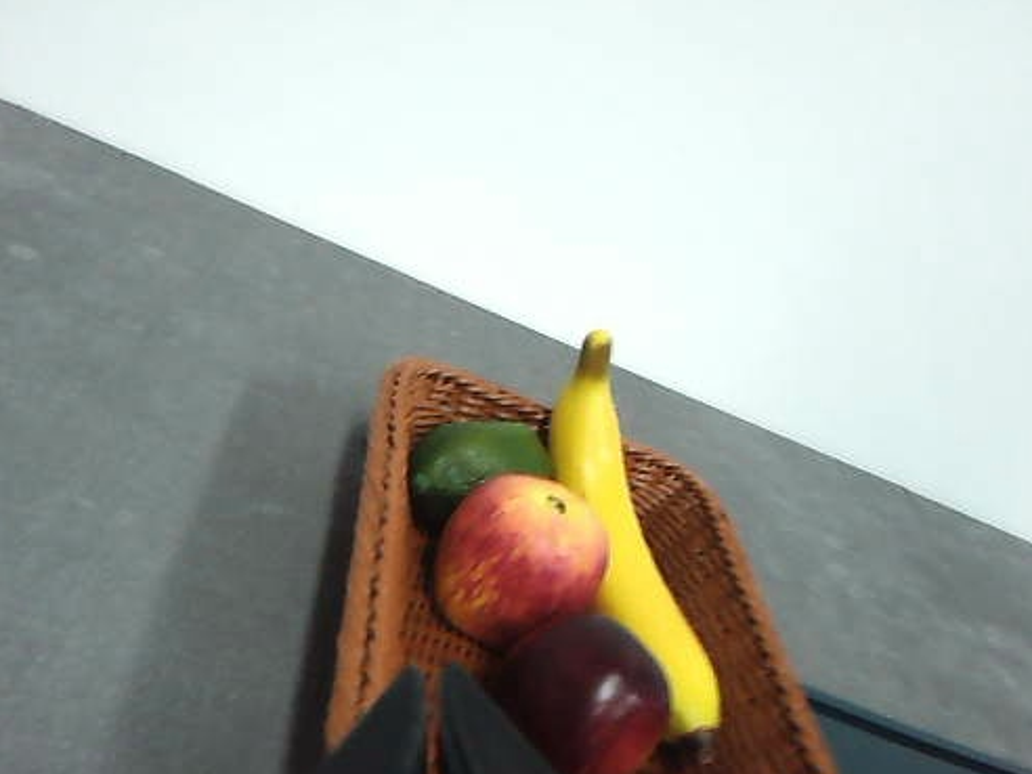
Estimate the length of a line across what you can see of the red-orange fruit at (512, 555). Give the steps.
Real size ≈ 7.5 cm
Endpoints: (433, 586), (601, 521)
Apparent size = √((601 - 433)² + (586 - 521)²) = 180 px
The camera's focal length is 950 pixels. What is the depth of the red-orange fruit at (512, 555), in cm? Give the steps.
Depth = focal length × real size / apparent size = 950 × 7.5 / 180 = 39.6 cm
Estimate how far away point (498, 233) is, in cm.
72.9
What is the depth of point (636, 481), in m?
0.515
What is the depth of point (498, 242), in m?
0.732
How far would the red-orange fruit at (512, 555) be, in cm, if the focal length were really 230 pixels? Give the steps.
Depth = focal length × real size / apparent size = 230 × 7.5 / 180 = 9.6 cm
